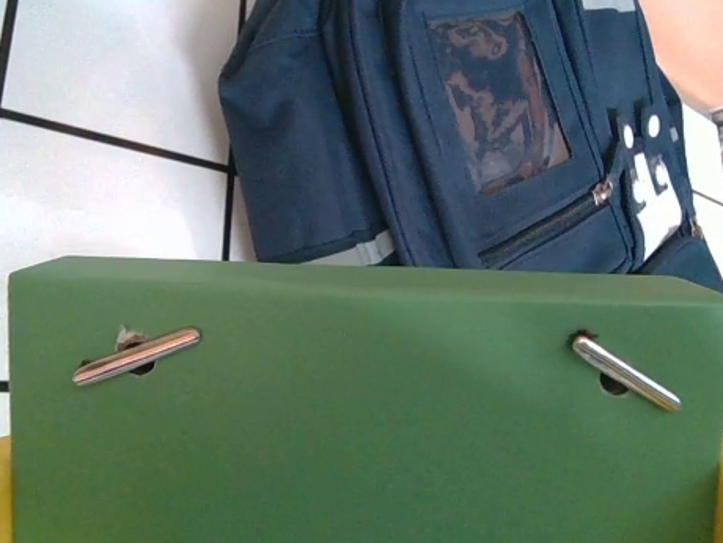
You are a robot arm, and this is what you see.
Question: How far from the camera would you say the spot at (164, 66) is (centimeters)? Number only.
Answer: 27.3

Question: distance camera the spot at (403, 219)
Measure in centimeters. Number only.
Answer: 25.1

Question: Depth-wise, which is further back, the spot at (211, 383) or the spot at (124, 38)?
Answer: spot at (124, 38)

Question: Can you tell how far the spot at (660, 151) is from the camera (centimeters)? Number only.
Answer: 42.2

